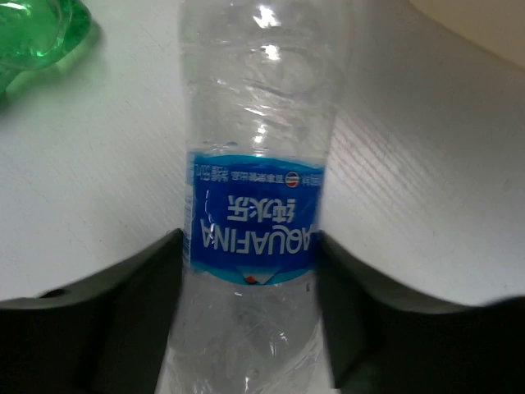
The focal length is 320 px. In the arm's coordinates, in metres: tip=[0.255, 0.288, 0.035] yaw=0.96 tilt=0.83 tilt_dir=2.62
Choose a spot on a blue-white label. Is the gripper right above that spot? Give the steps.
Blue-white label: at (252, 235)
Spot straight below the gripper: (249, 237)
Error right in the picture ≈ 0.005 m
Error up in the picture ≈ 0.006 m
Picture right, in the arm's axes = (cos(yaw), sin(yaw)) = (cos(0.96), sin(0.96)) = (0.574, 0.819)
Picture up, in the arm's axes = (-sin(yaw), cos(yaw)) = (-0.819, 0.574)
Move = error right · picture right + error up · picture up = 0.005 · (0.574, 0.819) + 0.006 · (-0.819, 0.574) = (-0.002, 0.008) m
New position = tip + move = (0.255, 0.288) + (-0.002, 0.008) = (0.253, 0.296) m
Length of the move = √((-0.002)² + 0.008²) = 0.008 m
Lined up (within 0.02 m)? 0.008 < 0.02, so yes
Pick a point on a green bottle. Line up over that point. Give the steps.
Green bottle: at (41, 30)
Spot straight below the gripper: (249, 237)
Error right in the picture ≈ -0.102 m
Error up in the picture ≈ 0.097 m
Picture right, in the arm's axes = (cos(yaw), sin(yaw)) = (cos(0.96), sin(0.96)) = (0.574, 0.819)
Picture up, in the arm's axes = (-sin(yaw), cos(yaw)) = (-0.819, 0.574)
Move = error right · picture right + error up · picture up = -0.102 · (0.574, 0.819) + 0.097 · (-0.819, 0.574) = (-0.138, -0.028) m
New position = tip + move = (0.255, 0.288) + (-0.138, -0.028) = (0.117, 0.260) m
Length of the move = √((-0.138)² + (-0.028)²) = 0.141 m
Lined up to begin with (within 0.02 m)? 0.141 ≥ 0.02, so no
